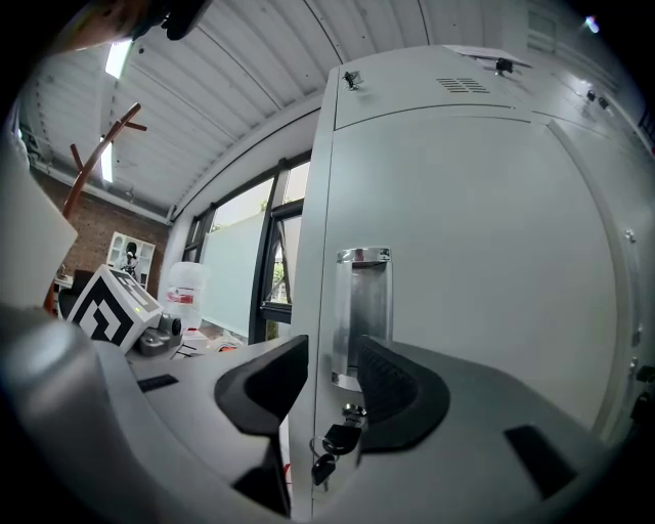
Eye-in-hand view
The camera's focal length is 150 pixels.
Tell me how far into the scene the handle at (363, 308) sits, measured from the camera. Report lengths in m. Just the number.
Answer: 0.115
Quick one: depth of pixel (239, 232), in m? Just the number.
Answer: 1.592
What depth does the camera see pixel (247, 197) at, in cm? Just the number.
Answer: 179.2
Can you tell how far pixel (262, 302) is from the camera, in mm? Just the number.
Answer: 1103
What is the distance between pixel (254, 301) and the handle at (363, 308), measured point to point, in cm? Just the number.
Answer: 118.4
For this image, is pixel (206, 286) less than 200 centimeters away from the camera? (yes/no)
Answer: yes
